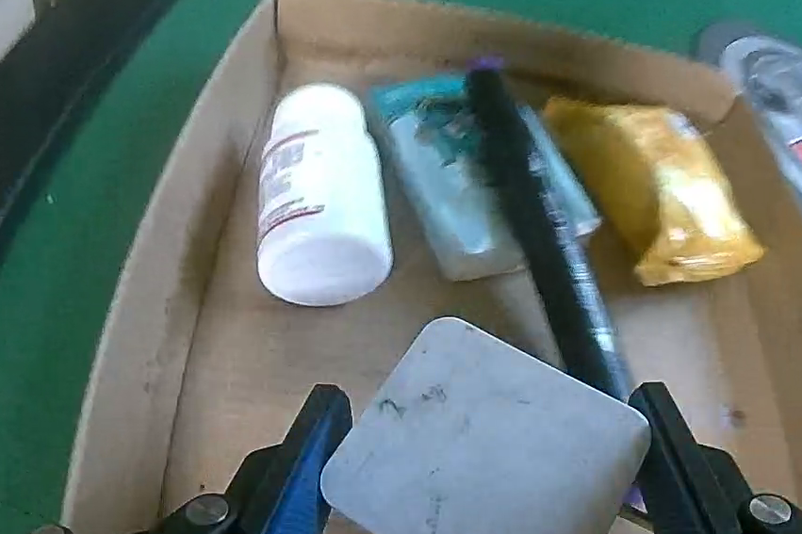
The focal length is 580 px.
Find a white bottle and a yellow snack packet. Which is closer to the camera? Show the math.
White bottle: pixel (320, 240), depth ~ 13.9 cm
Yellow snack packet: pixel (650, 172), depth ~ 19.0 cm
Compare the depths: 13.9 < 19.0
Closer to the camera: white bottle
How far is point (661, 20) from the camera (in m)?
0.32
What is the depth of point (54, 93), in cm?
17.3
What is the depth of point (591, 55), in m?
0.22
